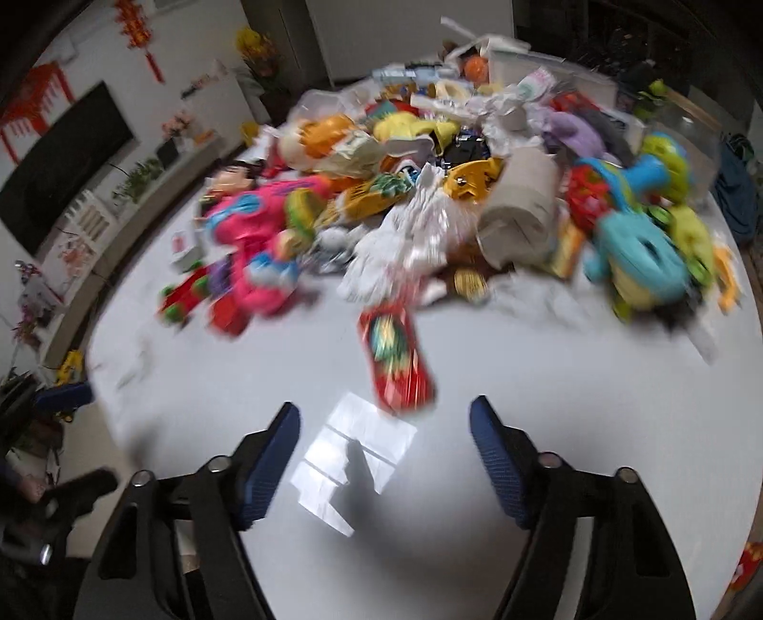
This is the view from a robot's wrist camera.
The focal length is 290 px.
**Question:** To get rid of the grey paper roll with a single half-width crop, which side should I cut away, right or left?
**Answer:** right

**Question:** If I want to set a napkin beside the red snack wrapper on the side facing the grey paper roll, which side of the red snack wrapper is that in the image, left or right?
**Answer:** right

